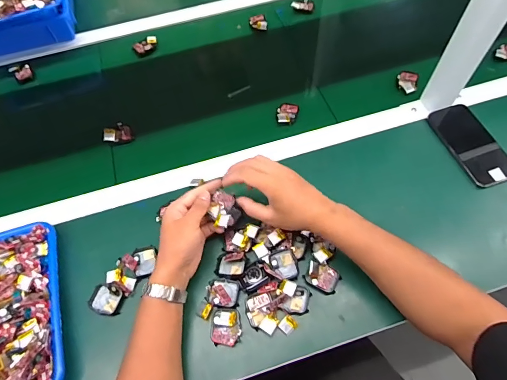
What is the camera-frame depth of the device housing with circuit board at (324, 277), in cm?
48.2
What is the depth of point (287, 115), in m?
0.63
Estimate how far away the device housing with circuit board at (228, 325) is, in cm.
46.2
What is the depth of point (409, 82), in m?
0.66
